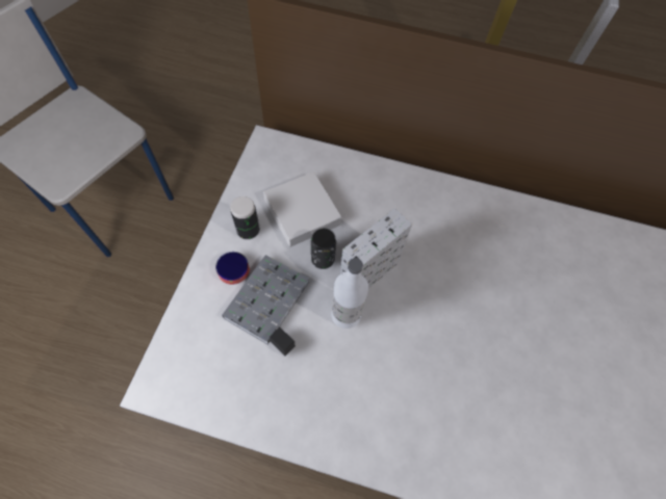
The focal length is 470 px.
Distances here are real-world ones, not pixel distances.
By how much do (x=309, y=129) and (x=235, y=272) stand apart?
1.941 ft

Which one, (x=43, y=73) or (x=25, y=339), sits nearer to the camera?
(x=43, y=73)

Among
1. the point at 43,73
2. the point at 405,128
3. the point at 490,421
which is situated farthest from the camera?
the point at 43,73

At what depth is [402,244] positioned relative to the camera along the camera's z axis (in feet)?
3.82

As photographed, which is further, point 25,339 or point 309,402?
point 25,339

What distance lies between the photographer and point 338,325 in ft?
3.91

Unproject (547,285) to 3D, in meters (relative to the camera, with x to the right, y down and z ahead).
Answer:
(0.580, 0.097, 1.272)

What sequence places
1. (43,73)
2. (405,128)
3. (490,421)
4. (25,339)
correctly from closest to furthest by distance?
(490,421)
(405,128)
(43,73)
(25,339)

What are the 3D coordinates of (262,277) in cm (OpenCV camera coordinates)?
(-18.2, 7.2, 122.3)

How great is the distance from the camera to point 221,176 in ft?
7.60

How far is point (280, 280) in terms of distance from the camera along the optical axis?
4.006ft

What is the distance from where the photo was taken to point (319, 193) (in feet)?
4.35

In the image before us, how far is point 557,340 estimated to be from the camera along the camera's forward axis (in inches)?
47.34

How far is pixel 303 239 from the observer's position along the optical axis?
1294 millimetres

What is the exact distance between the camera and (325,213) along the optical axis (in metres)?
1.30

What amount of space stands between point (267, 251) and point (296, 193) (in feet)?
0.59

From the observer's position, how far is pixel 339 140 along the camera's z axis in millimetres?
1557

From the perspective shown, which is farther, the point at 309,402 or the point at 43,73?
the point at 43,73

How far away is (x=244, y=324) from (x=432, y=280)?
508mm

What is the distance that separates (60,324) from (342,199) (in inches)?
53.78

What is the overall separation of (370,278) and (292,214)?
0.943ft

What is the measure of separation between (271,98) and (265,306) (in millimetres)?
681

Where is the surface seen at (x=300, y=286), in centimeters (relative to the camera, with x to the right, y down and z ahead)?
(-8.4, 9.5, 121.5)
